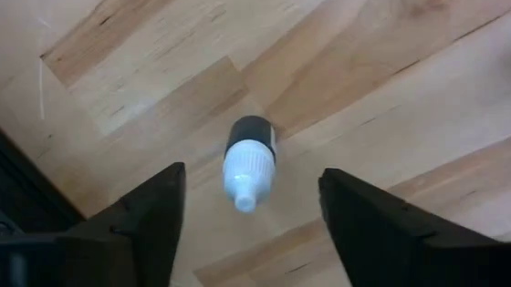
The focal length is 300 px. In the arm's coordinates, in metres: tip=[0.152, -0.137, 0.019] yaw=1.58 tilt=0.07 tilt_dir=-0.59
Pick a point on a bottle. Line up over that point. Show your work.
Bottle: pixel (251, 151)
Spot straight below the gripper: (256, 177)
Error right in the image ≈ -0.003 m
Error up in the image ≈ 0.015 m
Image right, in the arm's axes = (cos(yaw), sin(yaw)) = (cos(1.58), sin(1.58)) = (-0.009, 1.000)
Image up, in the arm's axes = (-sin(yaw), cos(yaw)) = (-1.000, -0.009)
Move = error right × image right + error up × image up = -0.003 × (-0.009, 1.000) + 0.015 × (-1.000, -0.009) = (-0.015, -0.003) m
Goal = tip + move = (0.152, -0.137) + (-0.015, -0.003) = (0.137, -0.140) m
Distance to move = √((-0.015)² + (-0.003)²) = 0.015 m
Lined up before the move (within 0.02 m)? 0.015 < 0.02, so yes
